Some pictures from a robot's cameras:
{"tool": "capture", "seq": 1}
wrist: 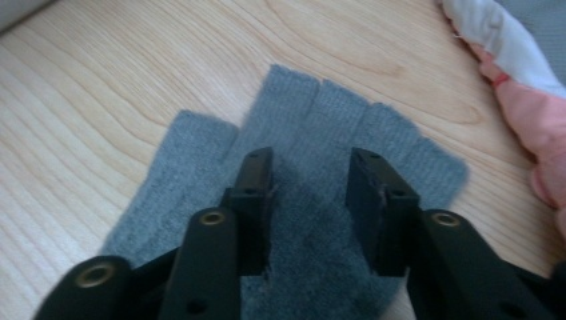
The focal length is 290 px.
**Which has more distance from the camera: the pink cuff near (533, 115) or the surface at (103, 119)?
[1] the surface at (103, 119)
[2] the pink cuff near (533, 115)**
1

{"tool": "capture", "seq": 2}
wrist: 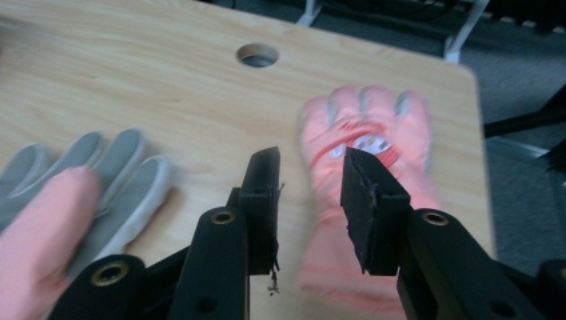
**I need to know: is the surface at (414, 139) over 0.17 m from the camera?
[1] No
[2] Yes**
2

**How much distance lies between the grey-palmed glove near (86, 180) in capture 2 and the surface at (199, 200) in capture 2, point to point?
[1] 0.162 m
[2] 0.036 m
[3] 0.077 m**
3

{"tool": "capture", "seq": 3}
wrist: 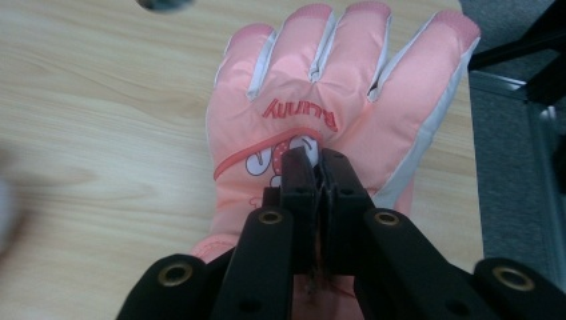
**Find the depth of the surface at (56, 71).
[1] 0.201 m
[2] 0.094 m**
1

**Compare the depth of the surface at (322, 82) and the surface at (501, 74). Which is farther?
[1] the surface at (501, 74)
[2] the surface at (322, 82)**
1

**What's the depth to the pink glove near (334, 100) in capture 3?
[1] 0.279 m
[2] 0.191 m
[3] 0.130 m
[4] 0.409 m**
3

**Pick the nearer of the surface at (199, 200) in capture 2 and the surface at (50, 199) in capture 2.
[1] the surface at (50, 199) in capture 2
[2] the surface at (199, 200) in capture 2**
1

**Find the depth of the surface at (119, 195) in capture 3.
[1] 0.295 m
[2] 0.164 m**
2

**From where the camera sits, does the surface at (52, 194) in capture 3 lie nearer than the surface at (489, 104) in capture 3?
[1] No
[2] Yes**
2

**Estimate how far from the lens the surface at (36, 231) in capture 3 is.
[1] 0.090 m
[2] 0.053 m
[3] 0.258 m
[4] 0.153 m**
4

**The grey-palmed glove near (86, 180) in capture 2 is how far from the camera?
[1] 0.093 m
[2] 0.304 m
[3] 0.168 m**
3

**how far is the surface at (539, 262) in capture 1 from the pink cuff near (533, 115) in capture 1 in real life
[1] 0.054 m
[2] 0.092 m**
1

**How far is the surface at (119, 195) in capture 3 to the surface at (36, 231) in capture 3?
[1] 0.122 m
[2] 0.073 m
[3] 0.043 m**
3

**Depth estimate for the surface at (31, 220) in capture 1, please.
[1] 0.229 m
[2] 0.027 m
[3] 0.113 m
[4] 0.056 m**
3

